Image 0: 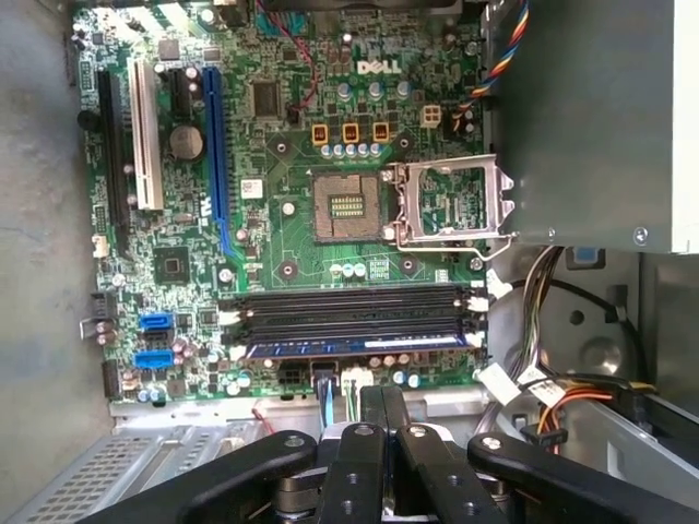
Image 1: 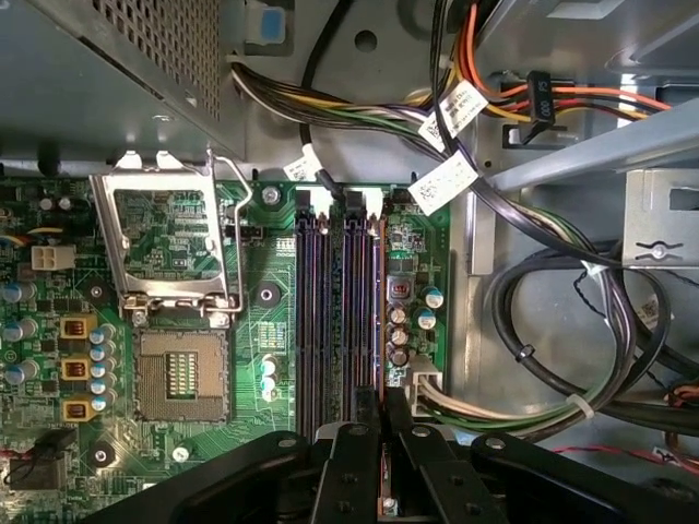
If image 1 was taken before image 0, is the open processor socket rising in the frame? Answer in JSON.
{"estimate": "yes"}
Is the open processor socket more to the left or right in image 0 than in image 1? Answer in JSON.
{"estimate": "right"}
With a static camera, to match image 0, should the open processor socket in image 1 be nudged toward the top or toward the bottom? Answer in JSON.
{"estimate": "toward the top"}
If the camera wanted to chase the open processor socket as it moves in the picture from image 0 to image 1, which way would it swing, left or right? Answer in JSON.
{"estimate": "left"}
